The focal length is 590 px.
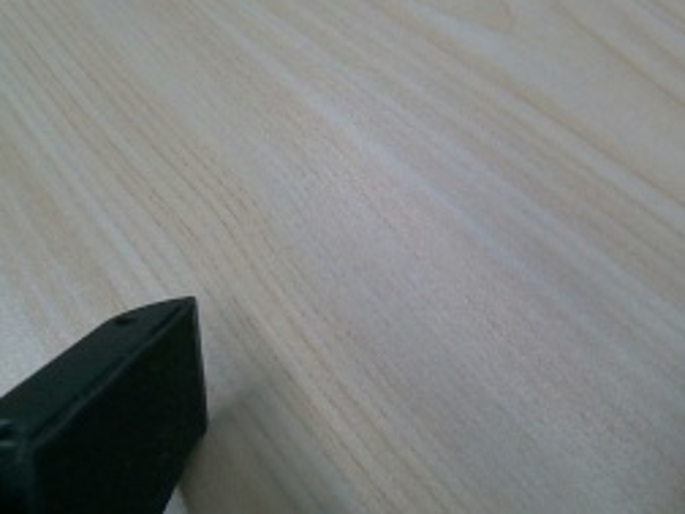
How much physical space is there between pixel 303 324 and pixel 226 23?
0.083 metres

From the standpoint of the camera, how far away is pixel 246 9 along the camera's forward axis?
0.493 feet

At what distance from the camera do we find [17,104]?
0.142 m

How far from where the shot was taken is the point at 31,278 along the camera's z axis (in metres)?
0.119

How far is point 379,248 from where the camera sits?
113 millimetres

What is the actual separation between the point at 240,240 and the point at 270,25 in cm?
6.0

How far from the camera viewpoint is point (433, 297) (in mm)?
106

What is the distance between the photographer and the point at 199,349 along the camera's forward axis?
0.283 feet

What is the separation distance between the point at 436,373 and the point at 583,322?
0.092 ft

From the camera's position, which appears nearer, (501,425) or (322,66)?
(501,425)

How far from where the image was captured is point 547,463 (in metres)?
0.089

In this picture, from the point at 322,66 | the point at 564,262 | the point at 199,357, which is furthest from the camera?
the point at 322,66

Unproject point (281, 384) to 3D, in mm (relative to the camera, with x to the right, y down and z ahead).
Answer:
(-10, 22, 102)

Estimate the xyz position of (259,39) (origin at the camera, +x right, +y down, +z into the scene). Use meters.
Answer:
(-0.019, -0.051, 0.145)

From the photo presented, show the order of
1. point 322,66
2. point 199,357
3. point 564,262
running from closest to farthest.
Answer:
point 199,357
point 564,262
point 322,66

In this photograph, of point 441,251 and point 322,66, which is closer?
point 441,251

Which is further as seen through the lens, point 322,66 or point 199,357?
point 322,66

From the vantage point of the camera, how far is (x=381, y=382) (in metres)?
0.100

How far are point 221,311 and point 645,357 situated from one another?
75 millimetres

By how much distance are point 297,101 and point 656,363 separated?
0.091 metres

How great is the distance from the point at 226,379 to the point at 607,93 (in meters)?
0.099

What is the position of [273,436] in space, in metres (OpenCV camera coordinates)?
(-0.011, 0.029, 0.098)

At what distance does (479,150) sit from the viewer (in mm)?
121
